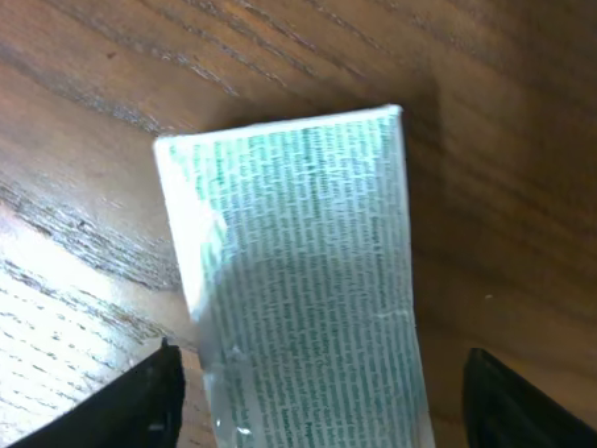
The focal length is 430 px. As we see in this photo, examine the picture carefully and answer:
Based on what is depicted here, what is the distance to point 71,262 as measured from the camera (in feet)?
0.38

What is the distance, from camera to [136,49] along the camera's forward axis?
0.11 meters

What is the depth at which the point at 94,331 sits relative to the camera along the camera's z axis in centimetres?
11.7

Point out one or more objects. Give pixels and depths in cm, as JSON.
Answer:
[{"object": "pale box", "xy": [299, 265], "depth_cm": 9.3}]

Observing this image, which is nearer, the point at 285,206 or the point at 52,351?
the point at 285,206

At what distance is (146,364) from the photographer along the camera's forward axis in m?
0.08

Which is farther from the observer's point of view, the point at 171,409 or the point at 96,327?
the point at 96,327

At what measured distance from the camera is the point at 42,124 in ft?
0.36

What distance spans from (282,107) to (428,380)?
87mm

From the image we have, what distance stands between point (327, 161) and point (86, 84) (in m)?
0.06

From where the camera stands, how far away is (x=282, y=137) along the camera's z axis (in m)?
0.09

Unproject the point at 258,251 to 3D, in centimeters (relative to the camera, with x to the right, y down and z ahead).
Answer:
(-0.8, 0.6, 9.1)

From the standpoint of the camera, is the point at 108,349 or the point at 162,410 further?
the point at 108,349

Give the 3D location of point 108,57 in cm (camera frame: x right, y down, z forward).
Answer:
(-4.6, -4.1, 10.6)

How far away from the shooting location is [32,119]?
0.355 ft

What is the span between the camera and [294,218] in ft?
0.30

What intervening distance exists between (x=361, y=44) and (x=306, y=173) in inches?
1.62

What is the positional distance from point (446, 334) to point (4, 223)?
121mm
